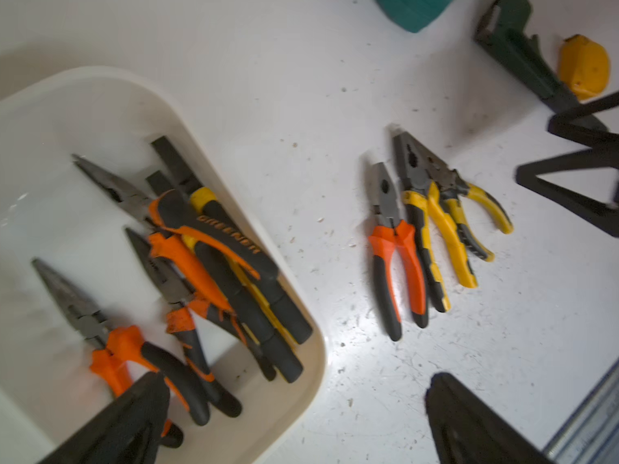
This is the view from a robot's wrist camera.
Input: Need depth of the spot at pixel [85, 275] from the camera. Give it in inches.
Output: 7.8 in.
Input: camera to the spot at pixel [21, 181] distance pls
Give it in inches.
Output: Roughly 7.2 in.
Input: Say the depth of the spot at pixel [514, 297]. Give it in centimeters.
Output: I'd estimate 33.2 cm.
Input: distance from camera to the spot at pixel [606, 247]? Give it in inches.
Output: 14.9 in or so.
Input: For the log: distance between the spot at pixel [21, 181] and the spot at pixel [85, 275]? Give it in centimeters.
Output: Estimated: 7.4 cm.
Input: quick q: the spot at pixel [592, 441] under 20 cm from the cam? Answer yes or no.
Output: No
